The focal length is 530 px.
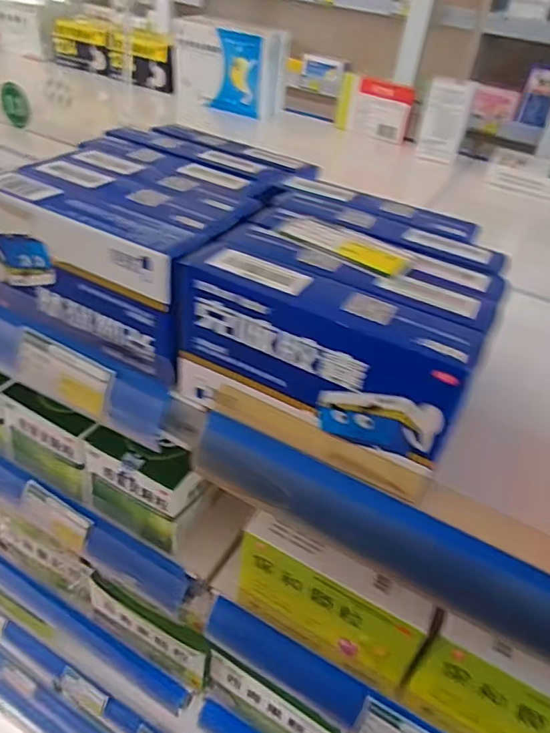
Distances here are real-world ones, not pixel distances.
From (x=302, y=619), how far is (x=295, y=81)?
1668mm

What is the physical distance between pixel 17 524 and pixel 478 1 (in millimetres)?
1543

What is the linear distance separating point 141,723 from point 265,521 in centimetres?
50.7

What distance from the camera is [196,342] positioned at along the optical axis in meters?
0.27

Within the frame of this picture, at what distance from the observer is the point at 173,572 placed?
404 mm

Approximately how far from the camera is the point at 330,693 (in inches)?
14.44

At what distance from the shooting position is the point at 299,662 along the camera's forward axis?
378 millimetres

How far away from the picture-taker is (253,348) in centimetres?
25.2

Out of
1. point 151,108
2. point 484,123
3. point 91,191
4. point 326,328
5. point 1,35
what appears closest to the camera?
point 326,328

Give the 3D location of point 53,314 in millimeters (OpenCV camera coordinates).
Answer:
(-132, -31, 318)

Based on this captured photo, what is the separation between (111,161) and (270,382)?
20.0 cm

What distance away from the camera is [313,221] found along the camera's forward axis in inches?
11.77

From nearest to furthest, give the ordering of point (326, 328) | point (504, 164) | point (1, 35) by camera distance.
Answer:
point (326, 328), point (504, 164), point (1, 35)

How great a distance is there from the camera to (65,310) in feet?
1.03

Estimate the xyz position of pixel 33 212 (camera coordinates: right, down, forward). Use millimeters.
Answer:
(-129, -82, 285)

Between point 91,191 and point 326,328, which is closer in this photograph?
point 326,328

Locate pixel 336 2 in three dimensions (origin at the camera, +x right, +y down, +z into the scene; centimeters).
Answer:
(17.5, -103.0, 150.9)

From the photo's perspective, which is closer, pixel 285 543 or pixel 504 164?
pixel 285 543

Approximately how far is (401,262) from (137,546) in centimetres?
29.4

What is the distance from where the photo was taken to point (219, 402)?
283mm

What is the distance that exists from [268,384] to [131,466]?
17.6 centimetres

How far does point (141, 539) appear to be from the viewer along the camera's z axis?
0.41 m

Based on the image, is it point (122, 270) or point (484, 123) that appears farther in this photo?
point (484, 123)
